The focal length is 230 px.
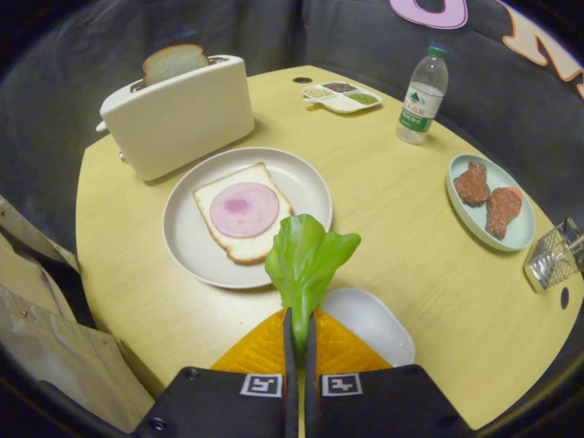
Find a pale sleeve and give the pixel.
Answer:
(29,320)

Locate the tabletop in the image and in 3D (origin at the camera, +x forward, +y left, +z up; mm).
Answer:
(412,271), at (237, -139, -70)

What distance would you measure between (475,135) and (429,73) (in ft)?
1.002

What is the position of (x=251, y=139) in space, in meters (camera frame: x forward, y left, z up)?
(0.375, 0.071, 0.156)

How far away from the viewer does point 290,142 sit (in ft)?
1.202

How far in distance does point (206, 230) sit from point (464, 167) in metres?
0.431

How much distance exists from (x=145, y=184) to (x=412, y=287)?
0.421 meters

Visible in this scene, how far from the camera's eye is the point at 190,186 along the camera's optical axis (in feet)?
0.931

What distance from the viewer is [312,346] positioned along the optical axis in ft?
0.307

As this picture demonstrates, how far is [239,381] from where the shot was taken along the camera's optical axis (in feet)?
0.200

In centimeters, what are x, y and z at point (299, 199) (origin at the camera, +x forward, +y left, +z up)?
(28.6, -0.9, 2.8)

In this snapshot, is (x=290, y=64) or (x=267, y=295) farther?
(x=290, y=64)

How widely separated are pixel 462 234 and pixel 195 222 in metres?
0.356

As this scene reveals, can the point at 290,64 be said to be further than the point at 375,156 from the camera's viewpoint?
Yes

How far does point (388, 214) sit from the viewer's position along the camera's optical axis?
282mm

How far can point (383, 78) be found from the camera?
0.527 metres

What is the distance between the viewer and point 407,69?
17.36 inches

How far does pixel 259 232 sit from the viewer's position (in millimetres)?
243

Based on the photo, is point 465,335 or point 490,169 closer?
point 465,335

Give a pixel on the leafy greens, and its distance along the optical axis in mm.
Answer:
(305,260), 143 mm
